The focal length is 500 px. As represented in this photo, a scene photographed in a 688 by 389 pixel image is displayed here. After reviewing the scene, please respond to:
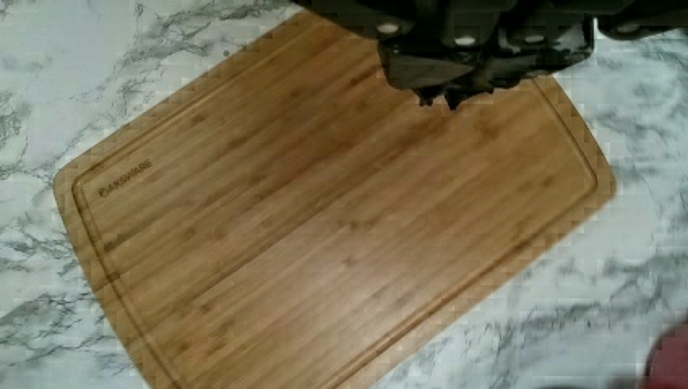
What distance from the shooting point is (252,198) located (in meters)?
0.423

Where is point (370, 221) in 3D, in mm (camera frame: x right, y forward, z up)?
(16, 420, -27)

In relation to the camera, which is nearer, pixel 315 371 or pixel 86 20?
pixel 315 371

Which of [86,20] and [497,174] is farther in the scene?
[86,20]

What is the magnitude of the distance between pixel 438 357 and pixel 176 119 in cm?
30.3

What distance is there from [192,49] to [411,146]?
22.3cm

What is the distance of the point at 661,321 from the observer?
16.81 inches

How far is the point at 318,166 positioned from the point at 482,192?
0.142m

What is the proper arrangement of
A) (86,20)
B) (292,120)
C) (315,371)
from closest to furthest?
(315,371) < (292,120) < (86,20)

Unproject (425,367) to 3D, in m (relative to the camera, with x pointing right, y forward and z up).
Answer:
(0.061, 0.415, -0.147)

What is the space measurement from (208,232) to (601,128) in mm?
358

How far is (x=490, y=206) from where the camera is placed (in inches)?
16.74

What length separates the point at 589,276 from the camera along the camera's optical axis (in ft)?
1.411

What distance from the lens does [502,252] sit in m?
0.420

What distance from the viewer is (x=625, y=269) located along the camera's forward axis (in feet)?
1.417

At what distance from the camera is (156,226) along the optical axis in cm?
42.0

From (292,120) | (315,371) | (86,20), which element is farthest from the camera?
(86,20)

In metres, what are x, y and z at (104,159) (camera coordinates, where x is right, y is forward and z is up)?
(-0.213, 0.434, 0.026)

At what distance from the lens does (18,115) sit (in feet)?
1.486

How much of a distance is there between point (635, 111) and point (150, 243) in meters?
0.444

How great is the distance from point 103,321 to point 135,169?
130 millimetres

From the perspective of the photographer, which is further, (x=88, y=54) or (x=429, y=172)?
(x=88, y=54)

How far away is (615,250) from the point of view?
0.434 m
